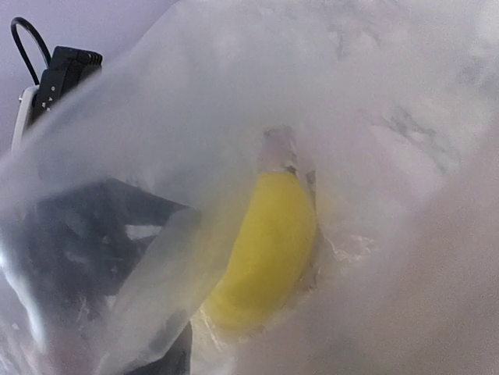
L/R offset to the lemon seen at column 269, row 250 from the tips? Answer in a sentence.
Answer: Compared with the fingertips, the lemon seen at column 269, row 250 sits off to the side by 11 mm to the right.
How far forward is the lemon seen at column 269, row 250, measured from the fingertips along where the gripper points? Answer in a sentence.
Answer: Projected onto the approach axis, the distance from the fingertips to the lemon seen at column 269, row 250 comes to 46 mm.
